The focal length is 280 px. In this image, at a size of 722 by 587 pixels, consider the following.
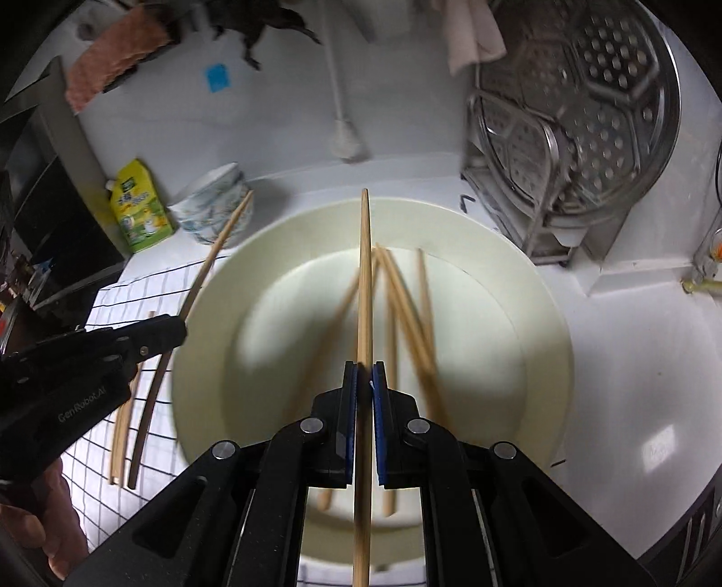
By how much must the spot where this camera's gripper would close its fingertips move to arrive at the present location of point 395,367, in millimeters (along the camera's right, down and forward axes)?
(24, 10, 84)

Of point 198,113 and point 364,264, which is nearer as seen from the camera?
point 364,264

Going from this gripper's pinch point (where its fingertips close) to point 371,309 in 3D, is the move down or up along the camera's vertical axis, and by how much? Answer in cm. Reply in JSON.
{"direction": "up", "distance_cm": 3.6}

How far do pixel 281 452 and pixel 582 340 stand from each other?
294mm

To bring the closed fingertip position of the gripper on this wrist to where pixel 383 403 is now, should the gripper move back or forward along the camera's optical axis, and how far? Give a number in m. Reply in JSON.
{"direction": "back", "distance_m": 0.038}

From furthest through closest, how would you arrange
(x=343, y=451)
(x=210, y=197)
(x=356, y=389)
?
(x=210, y=197)
(x=356, y=389)
(x=343, y=451)

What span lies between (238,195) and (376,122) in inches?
8.90

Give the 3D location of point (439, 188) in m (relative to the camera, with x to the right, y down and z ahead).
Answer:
(0.120, -0.185, 0.395)

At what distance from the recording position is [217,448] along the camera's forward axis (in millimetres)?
64

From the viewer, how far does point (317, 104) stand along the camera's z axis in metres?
0.320

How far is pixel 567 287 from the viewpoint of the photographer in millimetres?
259

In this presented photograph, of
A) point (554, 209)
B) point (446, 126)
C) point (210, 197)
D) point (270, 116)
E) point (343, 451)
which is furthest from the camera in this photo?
point (446, 126)

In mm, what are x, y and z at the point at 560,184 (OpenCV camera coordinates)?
(182, -114, 189)

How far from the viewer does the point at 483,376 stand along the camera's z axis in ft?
0.650

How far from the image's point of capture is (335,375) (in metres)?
0.216

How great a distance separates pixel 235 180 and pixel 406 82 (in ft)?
0.901

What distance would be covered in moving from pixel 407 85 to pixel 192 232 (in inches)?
14.42

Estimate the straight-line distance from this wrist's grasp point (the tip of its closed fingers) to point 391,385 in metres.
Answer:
0.080

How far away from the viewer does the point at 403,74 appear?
0.929ft

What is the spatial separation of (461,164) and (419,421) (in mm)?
439

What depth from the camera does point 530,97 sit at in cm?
18.6

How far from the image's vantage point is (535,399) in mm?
166

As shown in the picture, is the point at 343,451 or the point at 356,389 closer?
the point at 343,451

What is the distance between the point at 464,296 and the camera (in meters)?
0.242

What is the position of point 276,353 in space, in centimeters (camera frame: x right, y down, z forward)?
(-7.5, 4.0, 23.3)

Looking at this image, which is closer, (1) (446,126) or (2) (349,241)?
(2) (349,241)

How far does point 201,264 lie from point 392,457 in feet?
1.191
